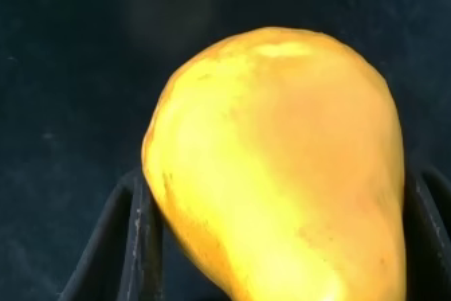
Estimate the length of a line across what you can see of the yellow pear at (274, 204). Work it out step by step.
Actual size ≈ 5.5 cm
Opposite edges: (160, 207), (403, 202)
Size in pixels = √((403 − 160)² + (207 − 202)²) = 243 px
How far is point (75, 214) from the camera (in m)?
0.14
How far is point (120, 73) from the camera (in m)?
0.14
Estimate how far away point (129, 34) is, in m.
0.14
